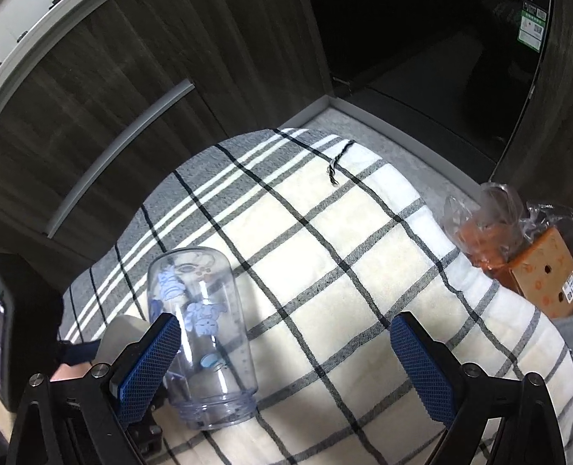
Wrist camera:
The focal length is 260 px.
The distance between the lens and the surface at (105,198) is twenty-four inches.
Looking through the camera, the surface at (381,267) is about eight inches away.
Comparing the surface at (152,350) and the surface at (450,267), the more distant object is the surface at (450,267).
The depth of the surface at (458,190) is twenty-seven inches.
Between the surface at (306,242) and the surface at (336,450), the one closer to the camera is the surface at (336,450).
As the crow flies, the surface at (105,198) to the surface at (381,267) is twenty-nine inches.
